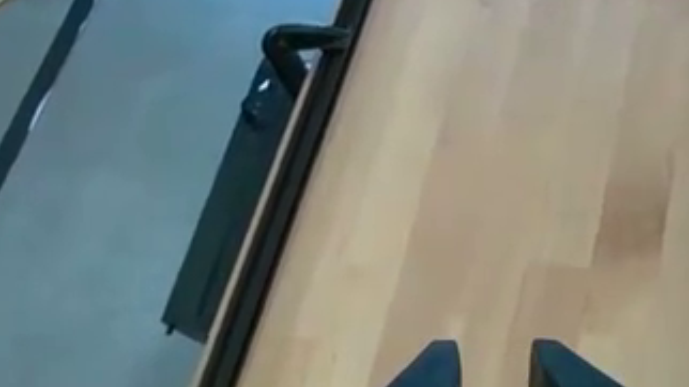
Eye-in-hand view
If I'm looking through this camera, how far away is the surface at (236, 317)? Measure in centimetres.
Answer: around 54.1 cm
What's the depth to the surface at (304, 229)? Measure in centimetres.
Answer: around 57.7 cm
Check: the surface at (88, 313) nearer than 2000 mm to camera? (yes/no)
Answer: yes
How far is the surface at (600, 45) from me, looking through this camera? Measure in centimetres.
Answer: around 58.1 cm
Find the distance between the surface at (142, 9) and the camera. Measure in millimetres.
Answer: around 2093 mm
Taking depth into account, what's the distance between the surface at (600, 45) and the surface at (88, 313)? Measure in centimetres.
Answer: around 138.9 cm
